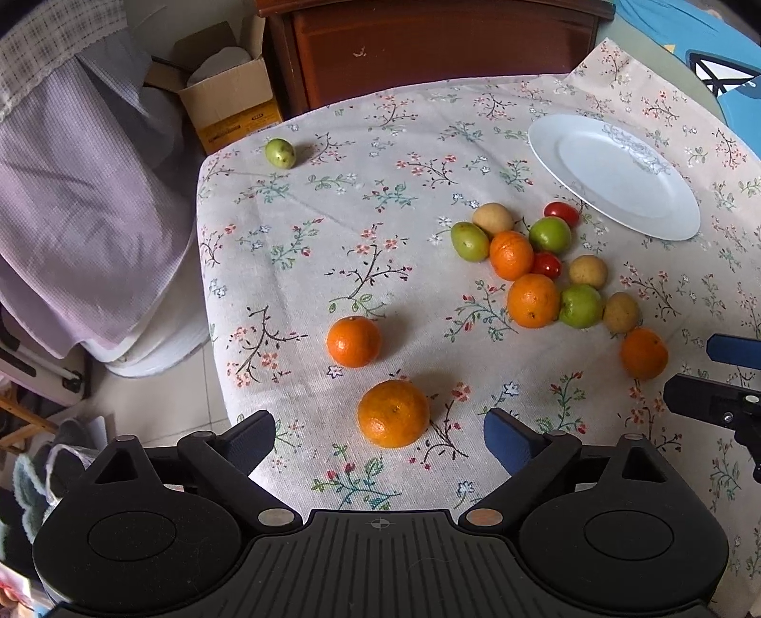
Please work out how wide the mandarin seen at (393, 413) is. [cm] -> 3.5 cm.
Can you tell me which is farther away, the white plate seen at (666, 223) or the mandarin seen at (393, 413)? -> The white plate.
Depth to the lone green fruit seen at (279, 152), please. [cm] -> 28.8 cm.
Quick check: how far is the lone green fruit seen at (279, 152) from the mandarin seen at (393, 413), in cm? -> 25.7 cm.
